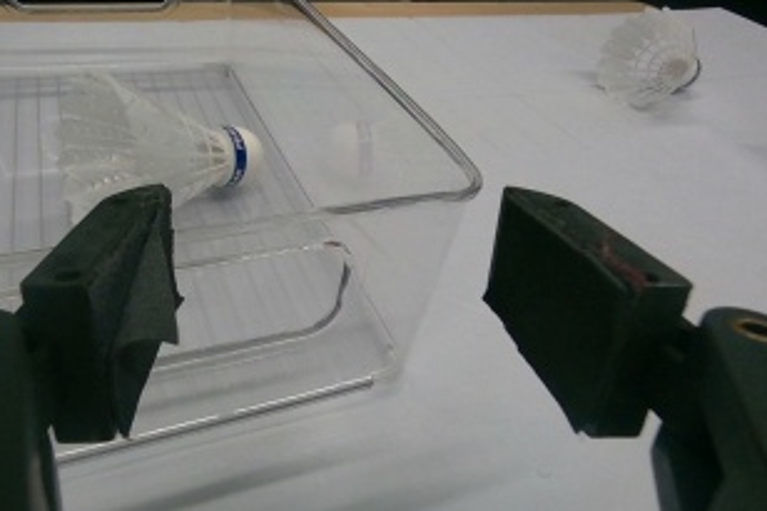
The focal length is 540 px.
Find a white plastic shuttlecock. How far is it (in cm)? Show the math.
Pixel: (648, 53)
Edges: (625, 20), (668, 96)
Size in pixels = sqrt((668 - 625)^2 + (96 - 20)^2) = 87 px
Actual size ≈ 6.3 cm
Distance from the camera = focal length * actual size / size in pixels = 540 * 6.3 / 87 = 39.1 cm
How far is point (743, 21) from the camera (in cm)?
58.9
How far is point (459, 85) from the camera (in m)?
0.375
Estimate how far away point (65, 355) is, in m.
0.075
